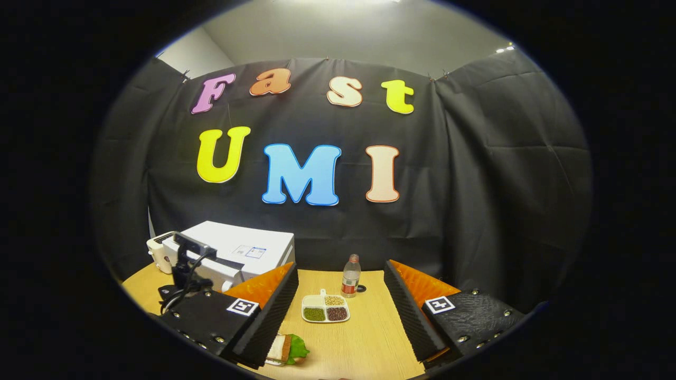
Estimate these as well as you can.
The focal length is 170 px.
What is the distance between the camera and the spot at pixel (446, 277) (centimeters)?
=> 67.2 centimetres.
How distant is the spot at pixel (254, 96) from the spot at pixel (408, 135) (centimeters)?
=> 86.1 centimetres.
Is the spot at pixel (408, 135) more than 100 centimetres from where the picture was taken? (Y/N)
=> N.
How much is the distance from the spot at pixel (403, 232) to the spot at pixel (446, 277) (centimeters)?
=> 40.3 centimetres.
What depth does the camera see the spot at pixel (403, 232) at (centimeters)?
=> 81.3 centimetres.
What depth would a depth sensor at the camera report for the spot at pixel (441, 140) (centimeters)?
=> 75.2 centimetres.
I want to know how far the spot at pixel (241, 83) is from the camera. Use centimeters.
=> 65.2 centimetres.
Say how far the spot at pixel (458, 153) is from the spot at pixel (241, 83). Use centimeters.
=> 127.4 centimetres.
